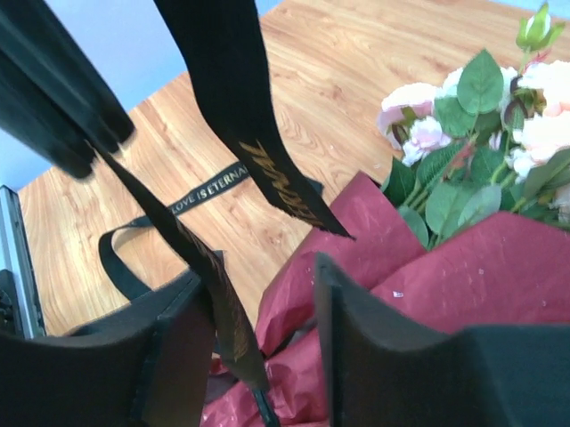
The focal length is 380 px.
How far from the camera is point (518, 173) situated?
26.8 centimetres

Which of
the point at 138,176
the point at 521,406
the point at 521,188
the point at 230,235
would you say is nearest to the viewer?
the point at 521,406

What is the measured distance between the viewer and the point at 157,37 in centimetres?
64.2

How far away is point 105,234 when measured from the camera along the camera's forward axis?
0.50 m

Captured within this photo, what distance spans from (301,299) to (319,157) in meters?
0.21

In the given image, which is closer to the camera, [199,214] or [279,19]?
[199,214]

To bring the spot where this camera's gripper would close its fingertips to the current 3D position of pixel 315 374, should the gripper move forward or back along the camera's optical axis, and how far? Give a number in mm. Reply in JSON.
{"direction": "forward", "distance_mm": 110}

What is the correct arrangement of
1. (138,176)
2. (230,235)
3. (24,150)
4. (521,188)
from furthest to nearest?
(24,150)
(138,176)
(230,235)
(521,188)

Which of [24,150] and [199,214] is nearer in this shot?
[199,214]

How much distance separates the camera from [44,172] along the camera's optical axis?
639 millimetres

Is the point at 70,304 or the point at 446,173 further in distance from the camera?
the point at 70,304

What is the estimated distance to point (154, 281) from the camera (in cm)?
43.1

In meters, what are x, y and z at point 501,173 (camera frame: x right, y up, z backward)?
(0.160, 0.029, -0.281)

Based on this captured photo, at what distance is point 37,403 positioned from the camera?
0.04 metres

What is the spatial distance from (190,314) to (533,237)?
238mm

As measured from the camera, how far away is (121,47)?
61.9cm

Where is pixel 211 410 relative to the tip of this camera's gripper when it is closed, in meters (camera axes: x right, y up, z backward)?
(-0.045, -0.122, -0.122)

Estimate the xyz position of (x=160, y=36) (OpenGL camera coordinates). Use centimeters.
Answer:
(-21.0, 30.1, -64.2)

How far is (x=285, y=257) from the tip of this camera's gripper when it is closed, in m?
0.25

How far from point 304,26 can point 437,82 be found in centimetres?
27.3

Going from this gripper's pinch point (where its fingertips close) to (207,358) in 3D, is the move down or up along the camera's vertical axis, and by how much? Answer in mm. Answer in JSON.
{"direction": "down", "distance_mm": 23}

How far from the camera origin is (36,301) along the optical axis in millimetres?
476

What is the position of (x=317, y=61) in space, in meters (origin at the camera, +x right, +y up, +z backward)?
(0.048, 0.224, -0.564)

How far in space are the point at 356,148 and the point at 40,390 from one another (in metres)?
0.43

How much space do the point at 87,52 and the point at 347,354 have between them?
686mm

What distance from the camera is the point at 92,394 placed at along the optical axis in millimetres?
50

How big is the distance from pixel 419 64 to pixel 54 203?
0.56 metres
